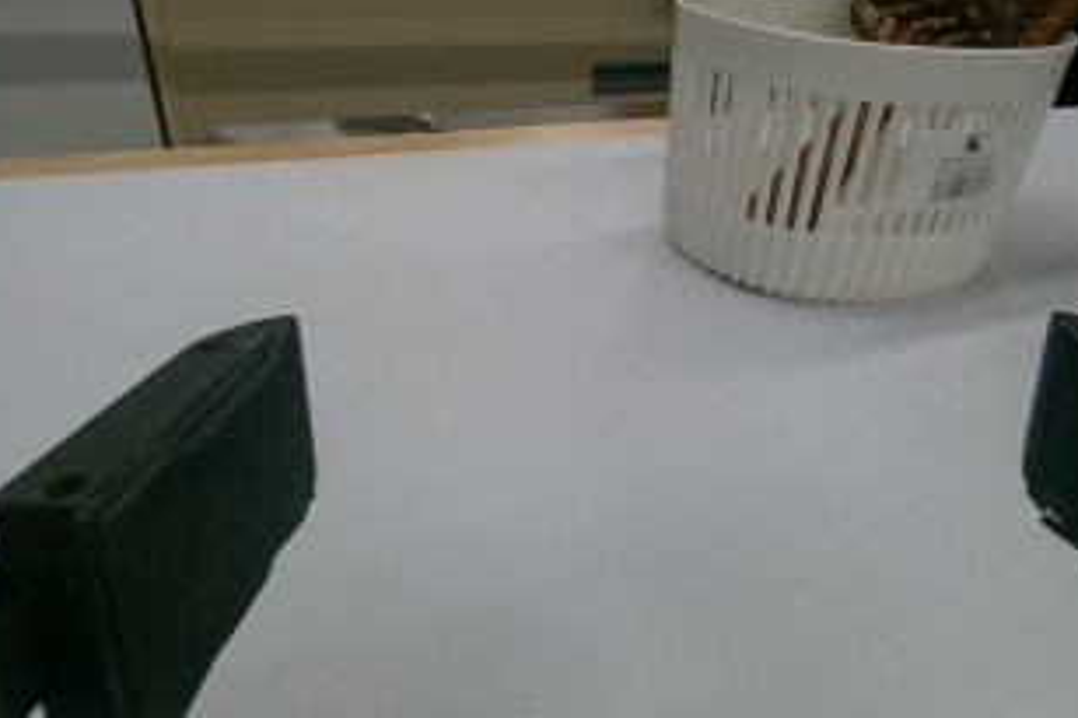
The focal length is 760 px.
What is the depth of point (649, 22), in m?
1.563
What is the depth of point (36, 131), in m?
1.193
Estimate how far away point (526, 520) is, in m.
0.194
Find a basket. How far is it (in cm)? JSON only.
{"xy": [859, 155], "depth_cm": 26.6}
